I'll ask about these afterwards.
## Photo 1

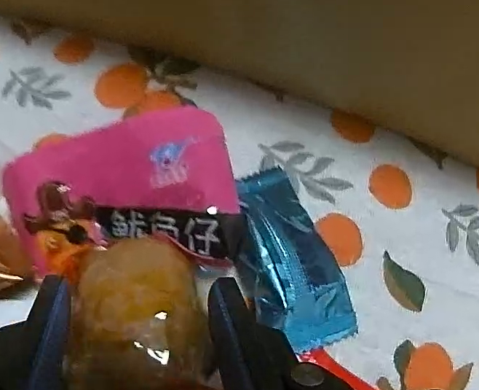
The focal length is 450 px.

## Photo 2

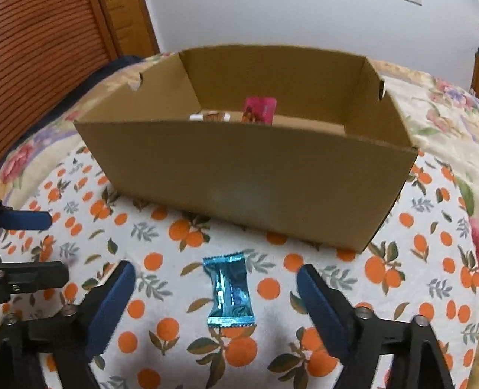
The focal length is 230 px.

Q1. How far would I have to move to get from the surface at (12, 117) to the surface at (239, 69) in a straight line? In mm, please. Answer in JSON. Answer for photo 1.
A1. {"estimate_mm": 103}

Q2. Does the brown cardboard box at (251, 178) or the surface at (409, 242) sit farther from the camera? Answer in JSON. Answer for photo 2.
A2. {"estimate": "surface at (409, 242)"}

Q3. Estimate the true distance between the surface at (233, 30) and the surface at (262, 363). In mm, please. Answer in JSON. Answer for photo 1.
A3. {"estimate_mm": 124}

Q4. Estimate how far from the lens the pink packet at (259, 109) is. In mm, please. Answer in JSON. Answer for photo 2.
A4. {"estimate_mm": 272}

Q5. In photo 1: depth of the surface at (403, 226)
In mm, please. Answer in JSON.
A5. {"estimate_mm": 163}

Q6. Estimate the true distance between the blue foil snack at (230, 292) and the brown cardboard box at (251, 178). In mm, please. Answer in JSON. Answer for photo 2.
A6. {"estimate_mm": 93}

